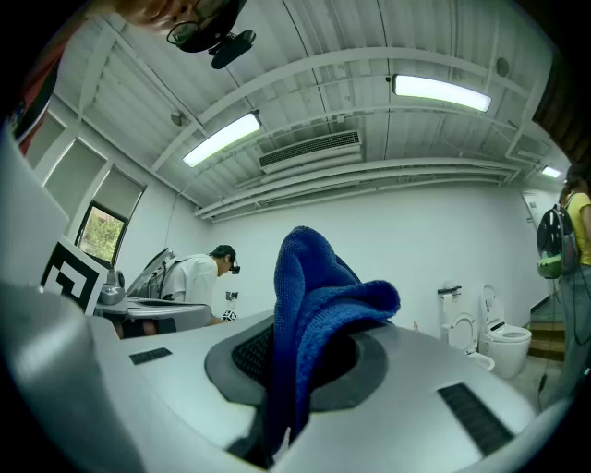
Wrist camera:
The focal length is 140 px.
Prompt: Work out how far the spot at (293, 132) is from the camera's viewpoint. Round it.
Response: 160 centimeters

Prompt: Camera-wise, the spot at (389, 195) or the spot at (291, 361), which is closer?
Response: the spot at (291, 361)

Prompt: Between the spot at (343, 232) and the spot at (230, 213), which is nearer the lens?
Response: the spot at (343, 232)

Prompt: Estimate how far from the lens the spot at (250, 159) is. Round it.
Response: 200 centimeters

Prompt: Taking depth into account, what's the distance between the spot at (293, 132) and the spot at (250, 159)? Round it.
Response: 82 centimeters

